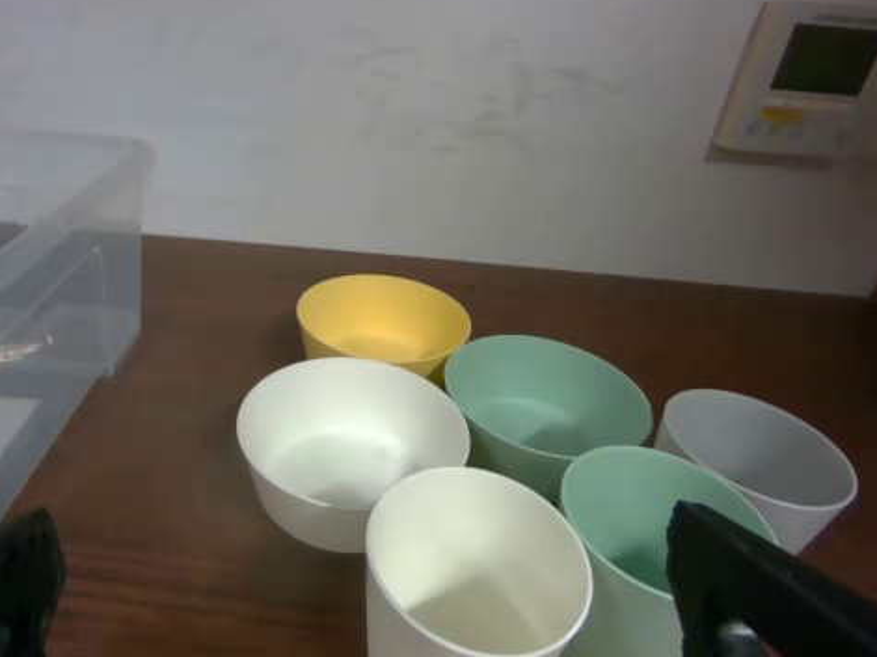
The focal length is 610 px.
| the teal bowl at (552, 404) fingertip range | 34.0 centimeters. |
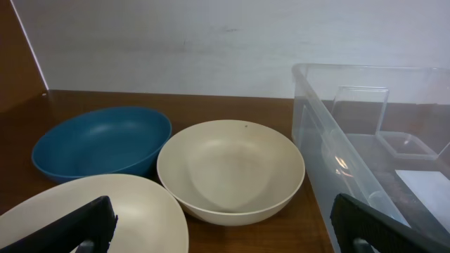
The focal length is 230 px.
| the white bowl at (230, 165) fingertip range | 27.7 centimeters. |
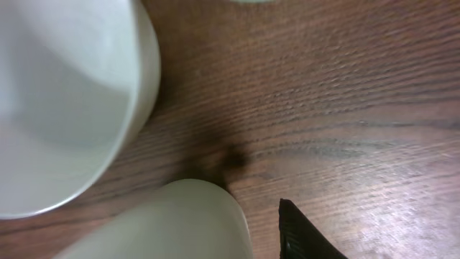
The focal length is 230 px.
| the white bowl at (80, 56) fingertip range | 10.8 centimeters. |
